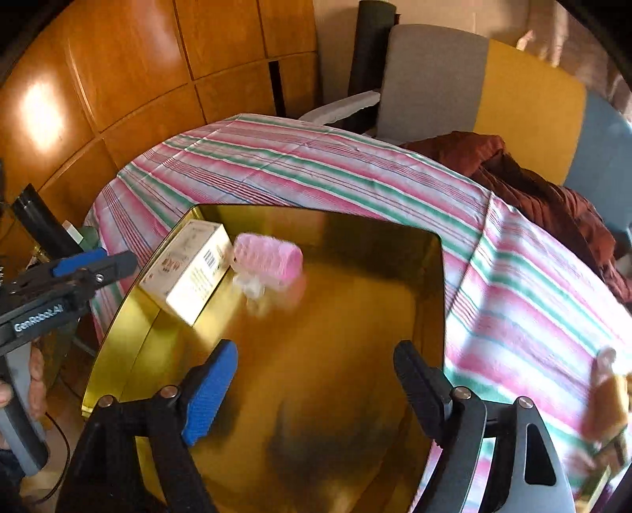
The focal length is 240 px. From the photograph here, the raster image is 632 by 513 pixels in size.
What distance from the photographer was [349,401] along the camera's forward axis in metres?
0.173

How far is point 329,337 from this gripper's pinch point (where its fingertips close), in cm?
7.9

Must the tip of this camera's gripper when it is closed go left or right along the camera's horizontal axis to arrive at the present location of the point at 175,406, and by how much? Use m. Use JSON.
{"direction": "left", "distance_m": 0.046}

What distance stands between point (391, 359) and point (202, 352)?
0.172 metres

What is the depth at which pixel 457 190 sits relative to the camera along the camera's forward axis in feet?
1.015

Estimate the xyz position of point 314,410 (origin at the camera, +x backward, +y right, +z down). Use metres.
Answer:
(-0.172, 0.000, 0.105)

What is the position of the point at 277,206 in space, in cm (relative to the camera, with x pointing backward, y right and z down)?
(-23.5, -3.7, -7.0)

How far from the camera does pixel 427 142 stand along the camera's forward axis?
435mm

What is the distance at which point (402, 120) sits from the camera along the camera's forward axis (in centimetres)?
73.0

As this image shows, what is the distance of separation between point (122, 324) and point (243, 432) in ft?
0.510

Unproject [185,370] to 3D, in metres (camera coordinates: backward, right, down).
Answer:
(-0.196, -0.123, 0.089)

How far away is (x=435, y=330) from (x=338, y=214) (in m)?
0.132

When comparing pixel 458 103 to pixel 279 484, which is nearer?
pixel 279 484

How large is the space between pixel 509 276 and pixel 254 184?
14.96 inches

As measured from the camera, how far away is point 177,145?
1.798 ft

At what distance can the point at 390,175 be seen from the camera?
1.103 feet

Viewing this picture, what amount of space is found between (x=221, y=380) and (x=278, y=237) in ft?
0.637

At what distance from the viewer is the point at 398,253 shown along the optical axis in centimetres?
22.6

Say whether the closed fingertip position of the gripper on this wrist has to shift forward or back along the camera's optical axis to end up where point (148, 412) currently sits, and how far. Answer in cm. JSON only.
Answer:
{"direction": "back", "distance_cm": 7.4}

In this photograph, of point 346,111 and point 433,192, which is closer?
point 433,192

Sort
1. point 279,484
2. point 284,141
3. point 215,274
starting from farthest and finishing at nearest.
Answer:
point 284,141 > point 215,274 > point 279,484

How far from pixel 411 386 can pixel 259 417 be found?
0.138 meters

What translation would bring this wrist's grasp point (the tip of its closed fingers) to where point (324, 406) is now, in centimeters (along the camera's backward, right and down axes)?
(-4.3, 0.7, 6.6)

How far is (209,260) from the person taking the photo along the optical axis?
0.733ft

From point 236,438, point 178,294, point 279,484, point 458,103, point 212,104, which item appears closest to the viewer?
point 279,484

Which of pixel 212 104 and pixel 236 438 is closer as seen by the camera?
pixel 236 438

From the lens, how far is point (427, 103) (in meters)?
0.628
